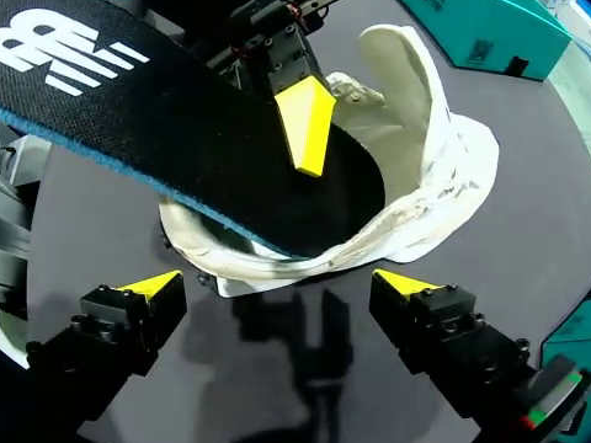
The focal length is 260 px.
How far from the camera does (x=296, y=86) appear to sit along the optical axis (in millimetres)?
102

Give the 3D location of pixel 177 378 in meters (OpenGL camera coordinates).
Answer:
(-0.097, -0.141, -0.181)

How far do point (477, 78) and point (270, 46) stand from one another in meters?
0.360

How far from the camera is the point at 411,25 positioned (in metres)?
0.315

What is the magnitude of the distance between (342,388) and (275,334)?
75 mm

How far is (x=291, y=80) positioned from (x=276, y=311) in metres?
0.167

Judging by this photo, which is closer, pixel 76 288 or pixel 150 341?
pixel 150 341

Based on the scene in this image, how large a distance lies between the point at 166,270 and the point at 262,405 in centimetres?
14.4

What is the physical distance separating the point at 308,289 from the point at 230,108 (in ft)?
0.521

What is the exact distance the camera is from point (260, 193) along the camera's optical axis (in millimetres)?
94

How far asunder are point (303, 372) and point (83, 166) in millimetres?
325

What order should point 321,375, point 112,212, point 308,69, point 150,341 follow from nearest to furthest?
point 150,341 → point 308,69 → point 321,375 → point 112,212

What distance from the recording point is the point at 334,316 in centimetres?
20.1

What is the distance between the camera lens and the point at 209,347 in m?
0.191

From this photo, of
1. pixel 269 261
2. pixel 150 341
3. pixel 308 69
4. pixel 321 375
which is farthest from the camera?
pixel 321 375

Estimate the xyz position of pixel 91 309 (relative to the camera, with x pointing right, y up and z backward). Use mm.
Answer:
(-64, -32, -62)

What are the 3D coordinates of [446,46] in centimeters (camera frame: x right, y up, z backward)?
(24.2, 25.6, -28.5)

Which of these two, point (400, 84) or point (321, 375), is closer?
point (400, 84)

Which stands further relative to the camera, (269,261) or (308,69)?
(269,261)

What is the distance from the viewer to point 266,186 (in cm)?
9.7

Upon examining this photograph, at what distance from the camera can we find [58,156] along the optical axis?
0.239 metres

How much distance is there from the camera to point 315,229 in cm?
12.2

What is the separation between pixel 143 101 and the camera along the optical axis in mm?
57
